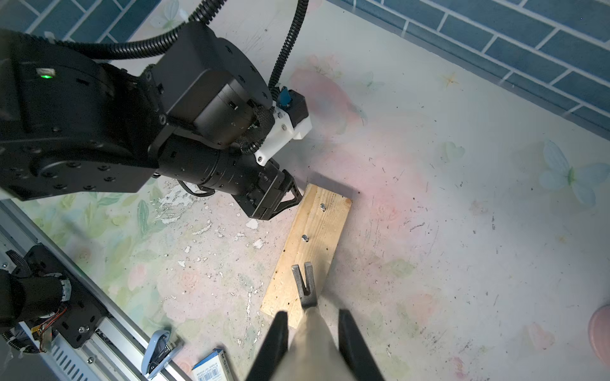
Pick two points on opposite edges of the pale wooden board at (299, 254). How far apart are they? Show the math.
Real size ~ 7.7 cm
Opposite edges: (283, 248), (329, 265)
Apparent size = sqrt((329 - 283)**2 + (265 - 248)**2) = 49 px
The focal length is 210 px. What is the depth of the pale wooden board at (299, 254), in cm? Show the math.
Distance from the camera = focal length * real size / apparent size = 210 * 7.7 / 49 = 33.0 cm
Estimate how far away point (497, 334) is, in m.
0.330
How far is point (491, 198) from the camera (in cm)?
37.0
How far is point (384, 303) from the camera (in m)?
0.352
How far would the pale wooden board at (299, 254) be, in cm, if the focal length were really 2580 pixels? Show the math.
Distance from the camera = focal length * real size / apparent size = 2580 * 7.7 / 49 = 405.4 cm
